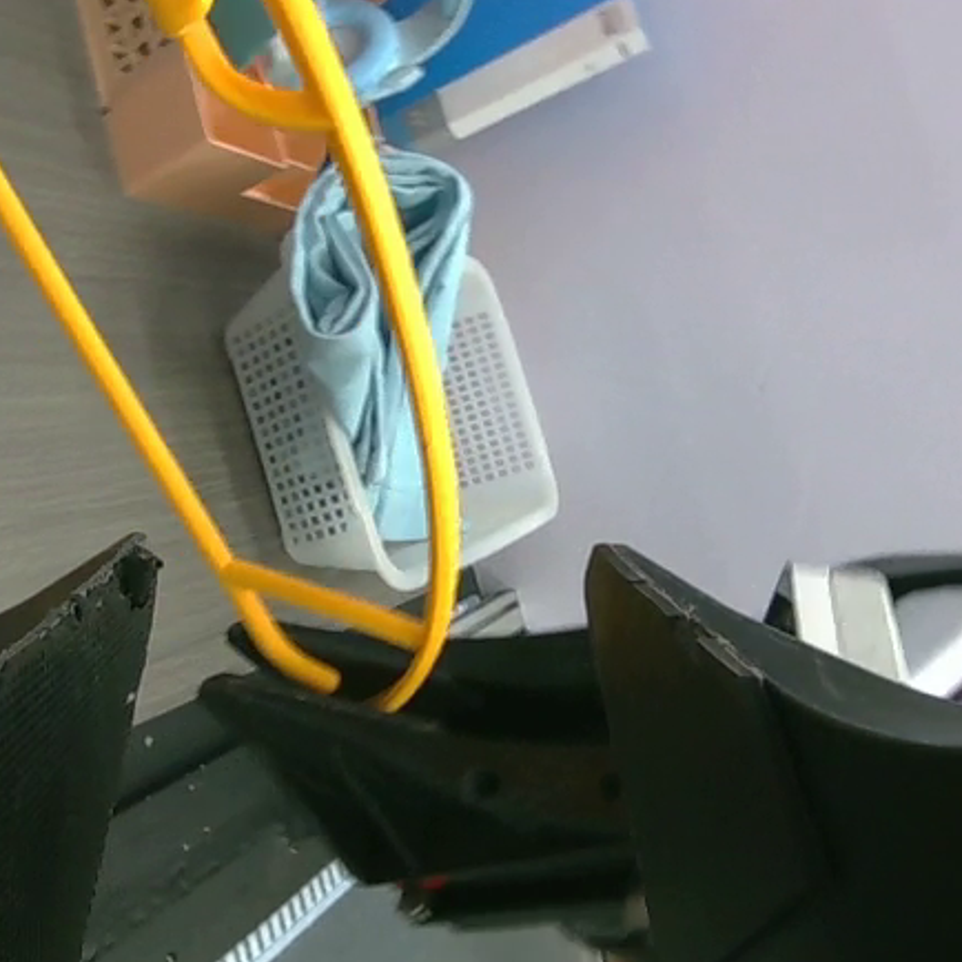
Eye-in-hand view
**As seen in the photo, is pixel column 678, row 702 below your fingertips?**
Yes.

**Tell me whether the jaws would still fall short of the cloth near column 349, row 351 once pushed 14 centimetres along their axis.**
Yes.

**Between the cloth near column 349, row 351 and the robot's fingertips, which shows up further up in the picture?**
In the picture, the cloth near column 349, row 351 appears further up.

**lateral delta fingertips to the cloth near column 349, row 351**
Roughly 2.4 centimetres to the left for the cloth near column 349, row 351.

